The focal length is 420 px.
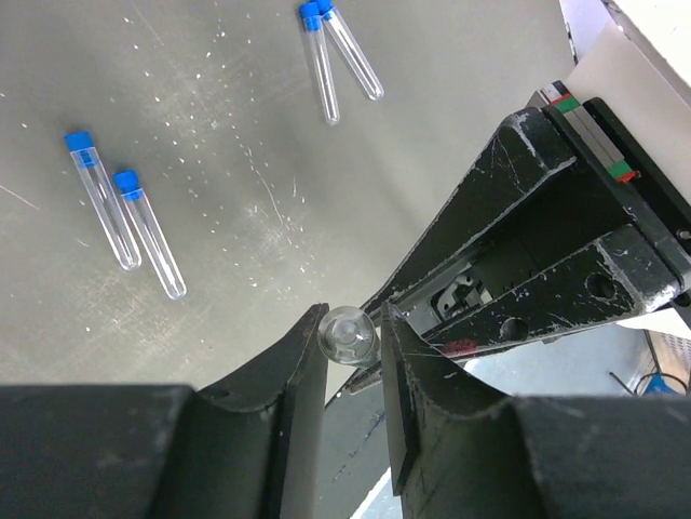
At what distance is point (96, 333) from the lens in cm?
26.5

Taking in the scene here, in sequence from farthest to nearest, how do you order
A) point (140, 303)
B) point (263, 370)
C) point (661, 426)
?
point (140, 303), point (263, 370), point (661, 426)

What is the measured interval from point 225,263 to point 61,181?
0.111 m

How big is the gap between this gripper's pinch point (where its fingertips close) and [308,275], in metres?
0.200

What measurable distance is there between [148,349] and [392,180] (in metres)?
0.238

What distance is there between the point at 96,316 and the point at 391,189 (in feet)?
0.815

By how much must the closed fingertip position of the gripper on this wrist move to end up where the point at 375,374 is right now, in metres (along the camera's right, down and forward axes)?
(0.009, 0.026, 0.019)

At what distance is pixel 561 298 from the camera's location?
0.120 m

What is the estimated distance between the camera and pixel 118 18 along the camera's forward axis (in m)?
0.242

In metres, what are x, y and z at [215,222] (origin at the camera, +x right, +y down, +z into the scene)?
(-0.095, -0.027, 0.295)

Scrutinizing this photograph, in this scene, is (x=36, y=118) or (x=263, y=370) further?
(x=36, y=118)

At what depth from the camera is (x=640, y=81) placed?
0.341 feet

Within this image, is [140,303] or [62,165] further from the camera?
[140,303]

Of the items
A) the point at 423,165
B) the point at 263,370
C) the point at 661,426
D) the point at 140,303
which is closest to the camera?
the point at 661,426

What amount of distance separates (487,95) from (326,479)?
0.408m

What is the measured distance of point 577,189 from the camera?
120 mm

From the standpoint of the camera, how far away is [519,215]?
0.140 meters

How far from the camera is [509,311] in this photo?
13.5 cm

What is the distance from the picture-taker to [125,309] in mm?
272

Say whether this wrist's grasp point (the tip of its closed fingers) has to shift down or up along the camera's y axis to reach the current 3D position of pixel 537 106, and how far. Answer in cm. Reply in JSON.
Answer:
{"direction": "up", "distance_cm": 6.6}

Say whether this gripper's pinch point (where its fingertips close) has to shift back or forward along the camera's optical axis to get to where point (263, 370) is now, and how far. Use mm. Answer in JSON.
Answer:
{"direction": "back", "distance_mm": 61}

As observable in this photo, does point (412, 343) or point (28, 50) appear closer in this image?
point (412, 343)

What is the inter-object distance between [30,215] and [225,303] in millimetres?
129

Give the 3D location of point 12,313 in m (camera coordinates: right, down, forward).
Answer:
(-0.194, 0.030, 0.239)

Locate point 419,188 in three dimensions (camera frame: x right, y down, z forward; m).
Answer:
(0.064, -0.067, 0.398)

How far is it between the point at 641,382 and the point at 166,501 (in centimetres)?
96.0

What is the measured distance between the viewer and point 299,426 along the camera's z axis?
0.087 metres
